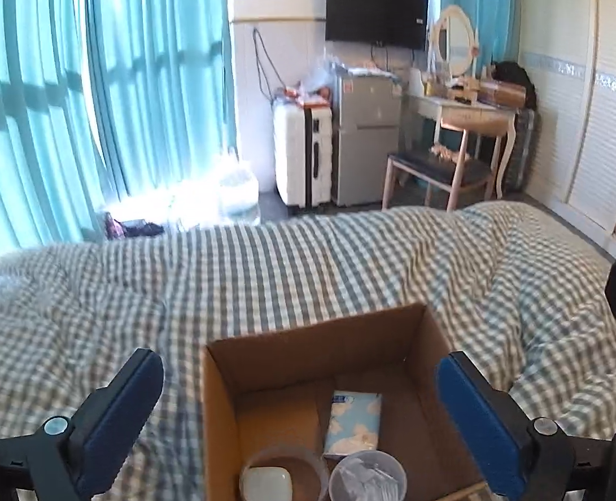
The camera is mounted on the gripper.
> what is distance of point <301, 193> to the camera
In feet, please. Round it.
7
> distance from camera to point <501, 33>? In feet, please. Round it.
7
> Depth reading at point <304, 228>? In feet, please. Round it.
2
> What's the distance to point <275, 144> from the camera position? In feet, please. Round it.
7
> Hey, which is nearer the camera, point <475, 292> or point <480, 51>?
point <475, 292>
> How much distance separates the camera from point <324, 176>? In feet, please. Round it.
6
